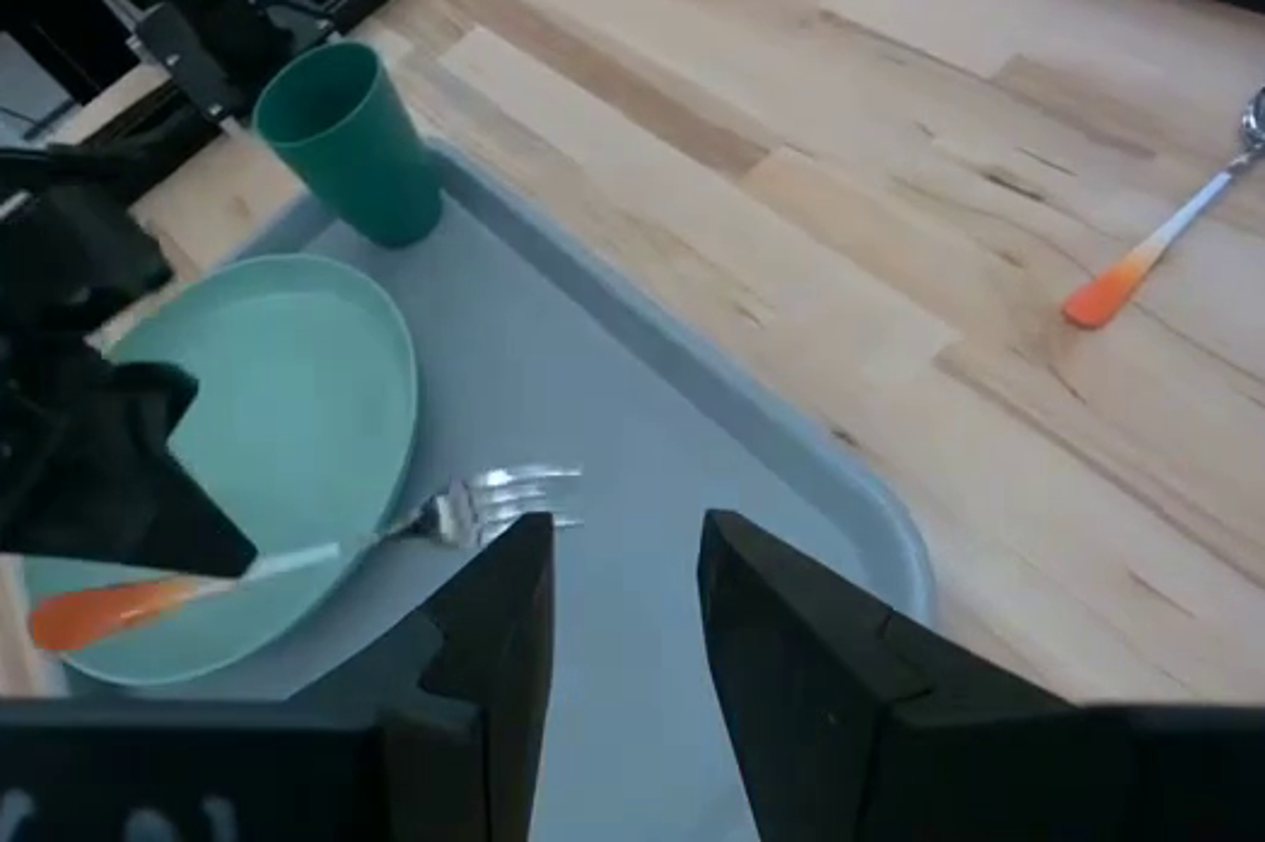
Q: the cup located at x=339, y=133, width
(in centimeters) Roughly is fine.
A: Approximately 7 centimeters.
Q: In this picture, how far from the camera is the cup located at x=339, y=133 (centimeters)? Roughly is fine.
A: Approximately 41 centimeters.
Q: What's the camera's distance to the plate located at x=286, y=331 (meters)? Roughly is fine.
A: Approximately 0.48 meters.
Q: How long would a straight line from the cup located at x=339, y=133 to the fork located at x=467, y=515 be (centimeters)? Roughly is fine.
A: Approximately 21 centimeters.
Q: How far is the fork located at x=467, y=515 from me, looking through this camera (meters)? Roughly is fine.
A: Approximately 0.39 meters.
